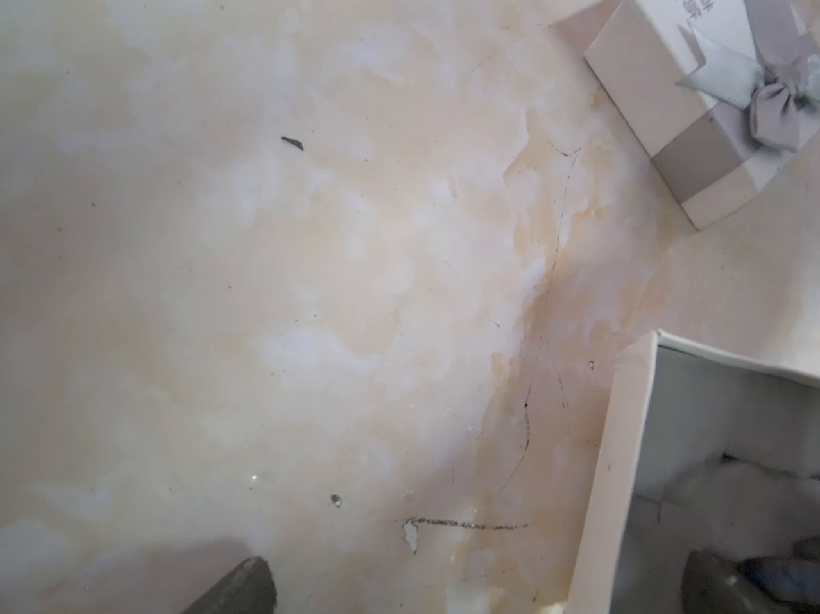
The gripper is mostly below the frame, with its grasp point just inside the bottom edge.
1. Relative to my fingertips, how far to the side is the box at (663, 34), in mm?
61 mm to the right
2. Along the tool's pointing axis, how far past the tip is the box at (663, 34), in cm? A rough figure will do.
~10 cm
